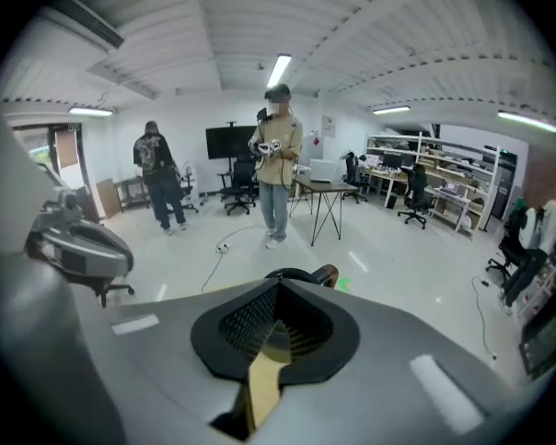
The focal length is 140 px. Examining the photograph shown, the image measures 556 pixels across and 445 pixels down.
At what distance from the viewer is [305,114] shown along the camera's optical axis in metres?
3.114

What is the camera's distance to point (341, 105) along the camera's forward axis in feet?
10.229

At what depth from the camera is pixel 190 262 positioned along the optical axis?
1.530 meters

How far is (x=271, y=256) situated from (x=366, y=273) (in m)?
1.092

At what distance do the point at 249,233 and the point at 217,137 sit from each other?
7.900ft

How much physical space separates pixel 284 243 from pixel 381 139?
486.1 cm

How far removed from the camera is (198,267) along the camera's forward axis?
1456 millimetres

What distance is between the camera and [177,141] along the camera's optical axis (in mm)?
2806

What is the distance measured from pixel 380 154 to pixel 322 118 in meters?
2.298

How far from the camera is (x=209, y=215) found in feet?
8.677

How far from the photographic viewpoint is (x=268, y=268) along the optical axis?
4.784 feet

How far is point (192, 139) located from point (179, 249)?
2.837 metres

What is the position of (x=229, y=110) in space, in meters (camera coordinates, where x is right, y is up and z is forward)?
(-1.228, 2.776, 2.776)

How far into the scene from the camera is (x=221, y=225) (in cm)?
228.6

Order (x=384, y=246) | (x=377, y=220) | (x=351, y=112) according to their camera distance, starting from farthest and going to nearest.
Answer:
1. (x=351, y=112)
2. (x=377, y=220)
3. (x=384, y=246)

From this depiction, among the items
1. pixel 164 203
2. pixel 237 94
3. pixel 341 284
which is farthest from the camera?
pixel 237 94

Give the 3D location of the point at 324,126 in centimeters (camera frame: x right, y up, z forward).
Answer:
(129.4, 268.6, 329.6)

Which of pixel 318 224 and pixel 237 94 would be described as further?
pixel 237 94

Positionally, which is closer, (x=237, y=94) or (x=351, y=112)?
(x=237, y=94)

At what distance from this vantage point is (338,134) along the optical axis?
11.444ft

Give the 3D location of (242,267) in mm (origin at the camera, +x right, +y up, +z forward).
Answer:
(-389, -496, 1474)

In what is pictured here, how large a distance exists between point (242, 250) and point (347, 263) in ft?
4.186
